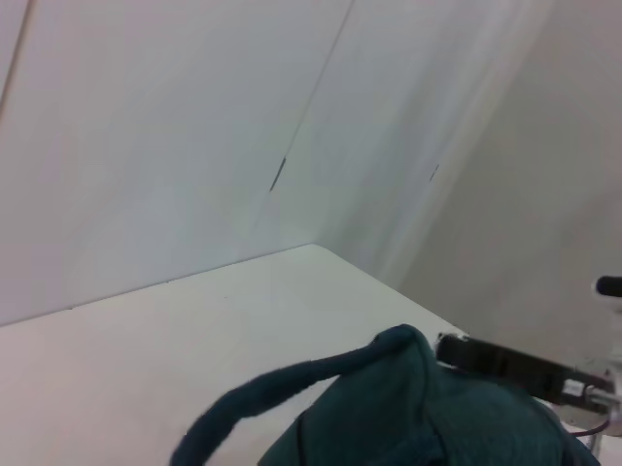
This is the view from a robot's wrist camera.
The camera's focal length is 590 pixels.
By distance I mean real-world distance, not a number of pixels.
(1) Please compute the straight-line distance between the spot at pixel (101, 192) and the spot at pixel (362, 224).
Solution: They're about 698 mm apart.
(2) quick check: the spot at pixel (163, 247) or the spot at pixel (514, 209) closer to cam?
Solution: The spot at pixel (163, 247), by the look of it.
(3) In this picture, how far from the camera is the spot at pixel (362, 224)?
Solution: 1107 mm or so.
